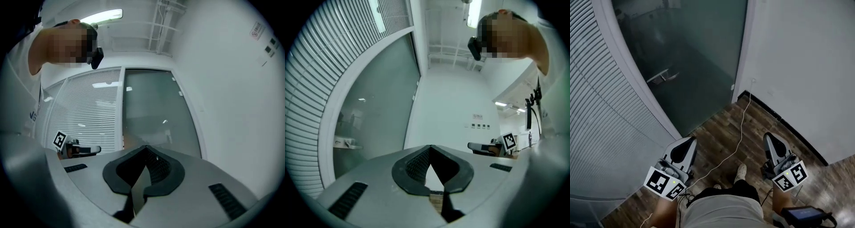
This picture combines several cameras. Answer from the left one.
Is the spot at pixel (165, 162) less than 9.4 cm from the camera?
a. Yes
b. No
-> a. Yes
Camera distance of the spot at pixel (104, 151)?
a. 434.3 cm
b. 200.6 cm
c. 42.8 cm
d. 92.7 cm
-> c. 42.8 cm
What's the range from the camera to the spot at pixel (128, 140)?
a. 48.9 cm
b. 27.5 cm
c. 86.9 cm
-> a. 48.9 cm
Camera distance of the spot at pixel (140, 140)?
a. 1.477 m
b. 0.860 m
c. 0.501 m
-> c. 0.501 m
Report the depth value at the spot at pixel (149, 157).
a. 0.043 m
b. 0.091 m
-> b. 0.091 m
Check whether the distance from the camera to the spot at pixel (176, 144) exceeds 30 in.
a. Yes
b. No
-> b. No
